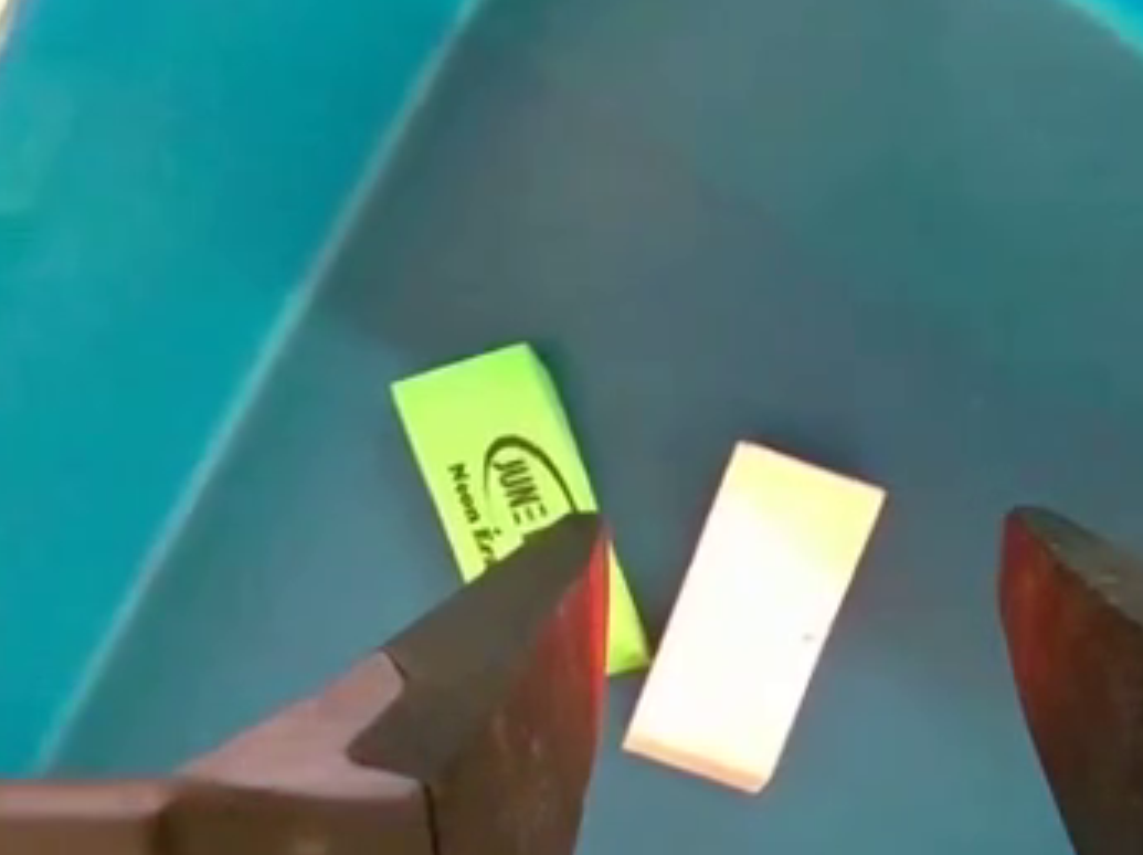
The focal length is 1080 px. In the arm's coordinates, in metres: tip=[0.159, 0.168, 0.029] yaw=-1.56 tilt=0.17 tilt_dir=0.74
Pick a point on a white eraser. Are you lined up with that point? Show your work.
White eraser: at (750, 611)
Going straight down, the gripper lands at: (826, 439)
Offset right in the image ~ -0.010 m
Offset up in the image ~ -0.022 m
Image right, in the arm's axes = (cos(yaw), sin(yaw)) = (cos(-1.56), sin(-1.56)) = (0.011, -1.000)
Image up, in the arm's axes = (-sin(yaw), cos(yaw)) = (1.000, 0.011)
Move = offset right * image right + offset up * image up = -0.010 * (0.011, -1.000) + (-0.022) * (1.000, 0.011) = (-0.022, 0.010) m
New position = tip + move = (0.159, 0.168) + (-0.022, 0.010) = (0.137, 0.178) m
Distance to move = sqrt((-0.022)**2 + 0.010**2) = 0.024 m
Lined up (within 0.02 m)? 0.024 >= 0.02, so no
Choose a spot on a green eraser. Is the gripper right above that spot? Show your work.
Green eraser: at (505, 492)
Going straight down, the gripper lands at: (826, 439)
Offset right in the image ~ -0.043 m
Offset up in the image ~ -0.006 m
Image right, in the arm's axes = (cos(yaw), sin(yaw)) = (cos(-1.56), sin(-1.56)) = (0.011, -1.000)
Image up, in the arm's axes = (-sin(yaw), cos(yaw)) = (1.000, 0.011)
Move = offset right * image right + offset up * image up = -0.043 * (0.011, -1.000) + (-0.006) * (1.000, 0.011) = (-0.006, 0.043) m
New position = tip + move = (0.159, 0.168) + (-0.006, 0.043) = (0.153, 0.211) m
Distance to move = sqrt((-0.006)**2 + 0.043**2) = 0.043 m
Lined up (within 0.02 m)? 0.043 >= 0.02, so no
